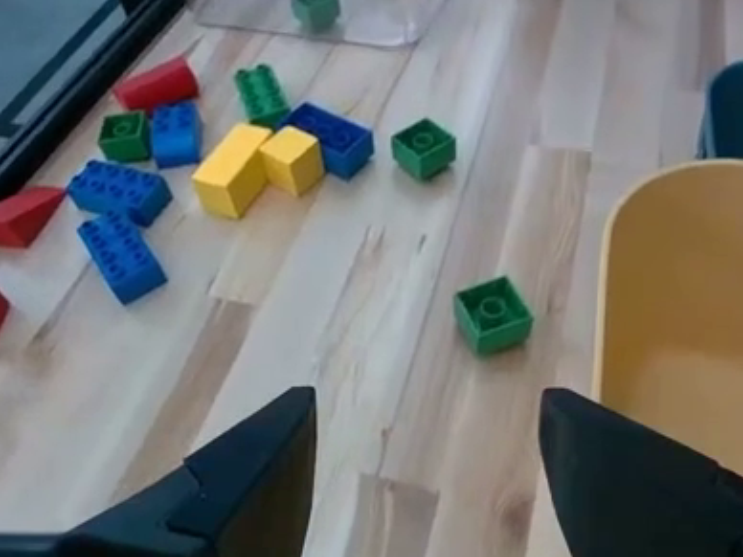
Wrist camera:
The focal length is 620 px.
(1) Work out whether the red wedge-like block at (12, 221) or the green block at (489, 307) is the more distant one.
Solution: Probably the red wedge-like block.
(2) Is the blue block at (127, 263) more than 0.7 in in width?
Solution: yes
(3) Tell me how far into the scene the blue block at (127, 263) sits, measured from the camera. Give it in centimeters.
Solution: That's 37.8 cm.
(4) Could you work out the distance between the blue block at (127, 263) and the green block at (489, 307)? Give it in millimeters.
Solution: roughly 219 mm
